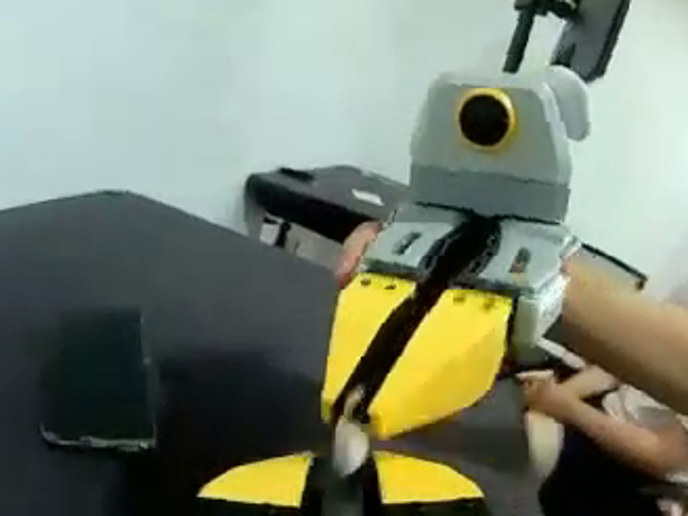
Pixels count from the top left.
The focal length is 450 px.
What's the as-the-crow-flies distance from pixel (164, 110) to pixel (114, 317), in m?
0.52 meters
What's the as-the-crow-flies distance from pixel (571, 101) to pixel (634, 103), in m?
2.29 meters
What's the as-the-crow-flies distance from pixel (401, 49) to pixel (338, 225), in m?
1.22 meters
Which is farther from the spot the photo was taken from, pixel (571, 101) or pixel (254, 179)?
Pixel (254, 179)
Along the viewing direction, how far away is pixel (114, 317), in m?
0.36 meters
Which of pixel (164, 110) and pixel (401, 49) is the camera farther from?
Pixel (401, 49)
